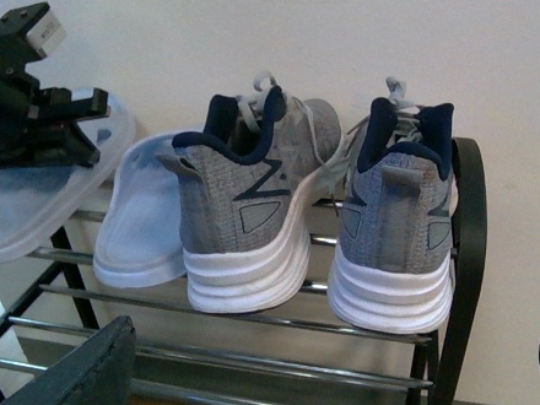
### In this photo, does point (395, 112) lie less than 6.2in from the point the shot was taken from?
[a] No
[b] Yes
a

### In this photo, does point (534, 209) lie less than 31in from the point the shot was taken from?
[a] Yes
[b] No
a

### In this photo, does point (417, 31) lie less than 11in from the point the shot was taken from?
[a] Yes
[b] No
b

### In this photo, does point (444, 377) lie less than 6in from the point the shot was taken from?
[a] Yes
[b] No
b

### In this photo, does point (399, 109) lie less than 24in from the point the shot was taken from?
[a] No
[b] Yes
b

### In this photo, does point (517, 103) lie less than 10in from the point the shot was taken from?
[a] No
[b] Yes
a

